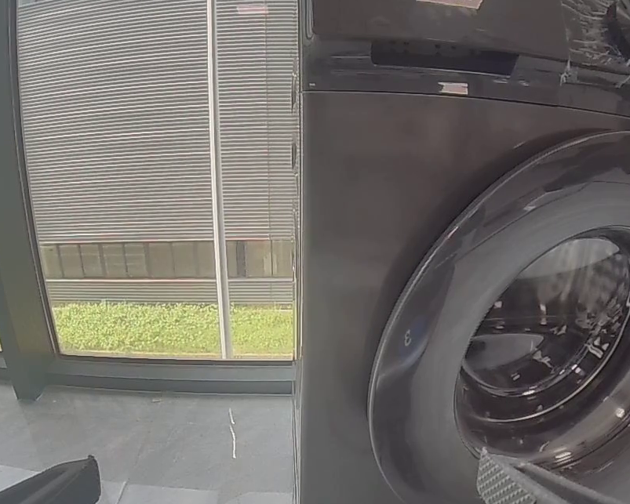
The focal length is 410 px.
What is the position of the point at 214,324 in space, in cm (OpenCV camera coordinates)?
(-26.7, 19.5, 105.7)

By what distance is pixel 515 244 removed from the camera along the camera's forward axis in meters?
0.337

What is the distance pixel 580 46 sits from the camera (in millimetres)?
285

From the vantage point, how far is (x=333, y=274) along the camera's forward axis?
1.113 feet

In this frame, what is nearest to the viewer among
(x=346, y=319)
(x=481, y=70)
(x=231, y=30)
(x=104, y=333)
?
(x=481, y=70)

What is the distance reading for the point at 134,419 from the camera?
0.916m

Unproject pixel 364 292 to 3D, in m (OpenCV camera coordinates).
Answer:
(0.042, 0.034, 0.346)

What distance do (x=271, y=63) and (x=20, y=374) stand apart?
3.357 ft

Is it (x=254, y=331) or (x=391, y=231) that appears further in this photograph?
(x=254, y=331)

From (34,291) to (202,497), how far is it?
70.4 centimetres

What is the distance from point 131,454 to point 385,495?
25.24 inches

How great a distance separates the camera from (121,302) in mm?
1022

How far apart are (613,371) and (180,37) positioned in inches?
40.41

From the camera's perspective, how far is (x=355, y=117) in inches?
11.78

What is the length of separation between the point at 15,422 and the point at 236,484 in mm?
618

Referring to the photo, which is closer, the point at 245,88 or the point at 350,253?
the point at 350,253

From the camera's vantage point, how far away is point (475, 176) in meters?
0.321

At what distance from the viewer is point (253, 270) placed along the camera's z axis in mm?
1018

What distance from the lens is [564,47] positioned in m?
0.284

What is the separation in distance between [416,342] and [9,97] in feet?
3.483

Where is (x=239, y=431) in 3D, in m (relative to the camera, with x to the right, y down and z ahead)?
(-0.174, 0.427, 0.906)

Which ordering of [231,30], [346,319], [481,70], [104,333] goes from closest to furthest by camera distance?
[481,70]
[346,319]
[231,30]
[104,333]
